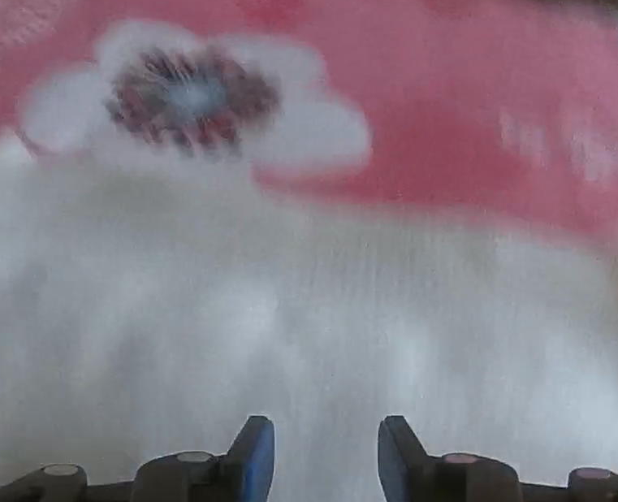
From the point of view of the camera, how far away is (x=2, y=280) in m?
0.241

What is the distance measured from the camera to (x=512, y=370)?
8.98 inches

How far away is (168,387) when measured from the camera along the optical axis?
20.6 centimetres

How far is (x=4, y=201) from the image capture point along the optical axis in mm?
287

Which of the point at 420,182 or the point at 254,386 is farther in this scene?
the point at 420,182

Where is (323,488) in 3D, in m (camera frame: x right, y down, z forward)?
(0.004, 0.075, 0.182)

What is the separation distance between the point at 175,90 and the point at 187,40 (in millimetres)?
94

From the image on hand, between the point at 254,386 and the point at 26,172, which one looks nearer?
the point at 254,386

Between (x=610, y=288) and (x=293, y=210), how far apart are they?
6.37 inches

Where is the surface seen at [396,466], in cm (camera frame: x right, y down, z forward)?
(1.6, 3.9, 10.4)

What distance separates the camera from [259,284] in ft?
0.853

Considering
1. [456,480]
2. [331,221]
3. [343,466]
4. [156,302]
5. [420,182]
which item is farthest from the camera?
[420,182]

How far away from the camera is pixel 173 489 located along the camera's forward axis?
0.083 metres

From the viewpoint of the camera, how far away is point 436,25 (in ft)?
1.903

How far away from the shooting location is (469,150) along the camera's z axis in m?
0.398

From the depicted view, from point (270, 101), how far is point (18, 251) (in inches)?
8.98

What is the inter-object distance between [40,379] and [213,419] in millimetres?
68

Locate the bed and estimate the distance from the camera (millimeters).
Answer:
[475, 56], 527 millimeters
